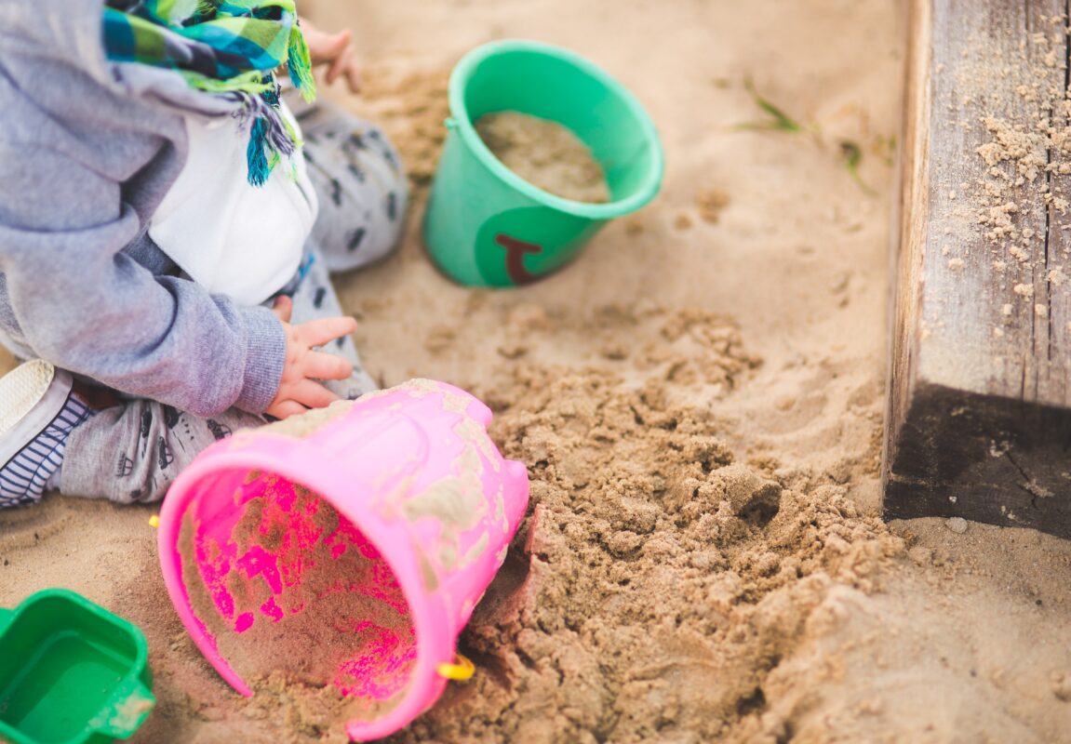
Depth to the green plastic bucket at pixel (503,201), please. Approx. 34.2 inches.
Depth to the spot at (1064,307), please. Approx. 27.0 inches.
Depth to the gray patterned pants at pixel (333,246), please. Approx. 36.0 inches.
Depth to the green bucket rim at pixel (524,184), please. Approx. 33.3 inches.
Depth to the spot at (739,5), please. Approx. 43.7 inches.
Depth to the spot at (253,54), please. Approx. 27.2 inches.
